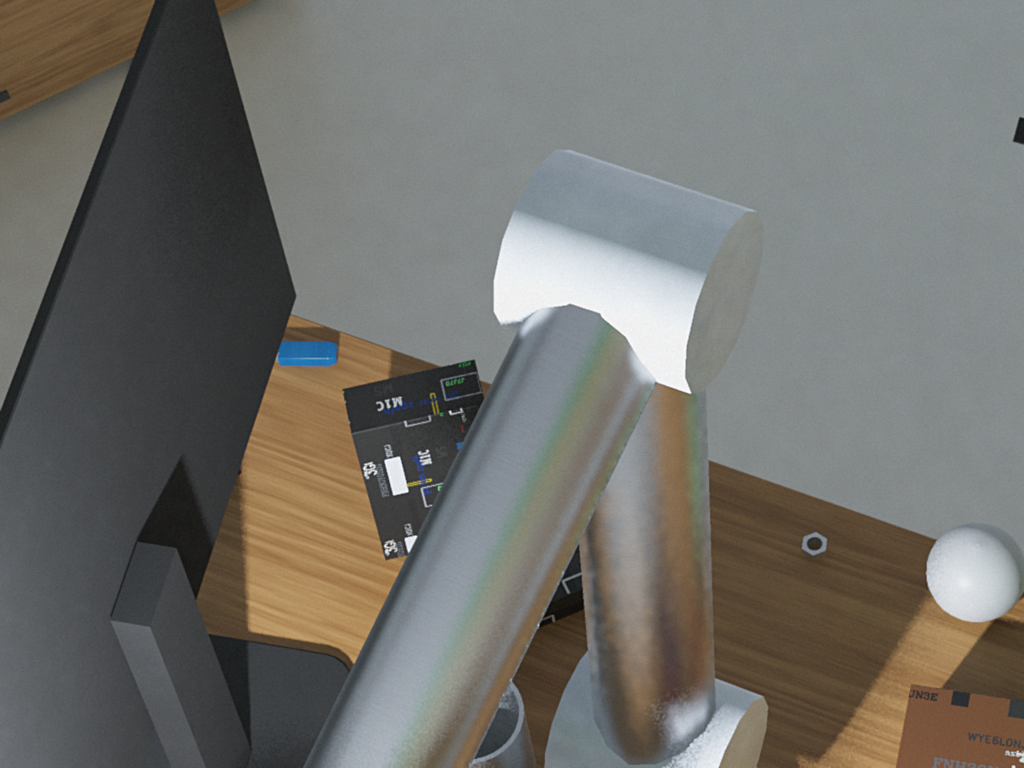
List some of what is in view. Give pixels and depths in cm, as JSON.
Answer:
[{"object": "box", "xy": [410, 443], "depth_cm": 224.6}, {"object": "nut", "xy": [812, 540], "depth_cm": 232.9}]

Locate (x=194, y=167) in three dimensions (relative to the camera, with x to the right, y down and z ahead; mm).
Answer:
(-192, -131, 2067)

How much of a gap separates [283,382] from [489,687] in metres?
0.769

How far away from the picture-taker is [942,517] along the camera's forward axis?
128.62 inches

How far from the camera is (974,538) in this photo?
7.367 ft

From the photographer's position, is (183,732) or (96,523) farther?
(183,732)

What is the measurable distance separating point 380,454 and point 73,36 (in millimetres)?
1460

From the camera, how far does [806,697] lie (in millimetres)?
2268

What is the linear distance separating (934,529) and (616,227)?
5.243 feet

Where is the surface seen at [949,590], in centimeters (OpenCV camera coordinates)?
(28.8, 13.6, 224.6)

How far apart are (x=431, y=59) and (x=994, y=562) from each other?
153.1 centimetres

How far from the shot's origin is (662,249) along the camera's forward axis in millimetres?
1707

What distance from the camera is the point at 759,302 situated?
11.236 ft

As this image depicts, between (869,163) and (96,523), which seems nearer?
(96,523)

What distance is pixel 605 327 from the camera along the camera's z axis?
1.720m

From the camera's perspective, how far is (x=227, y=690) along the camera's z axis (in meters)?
2.202

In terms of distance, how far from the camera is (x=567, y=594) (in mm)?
2298
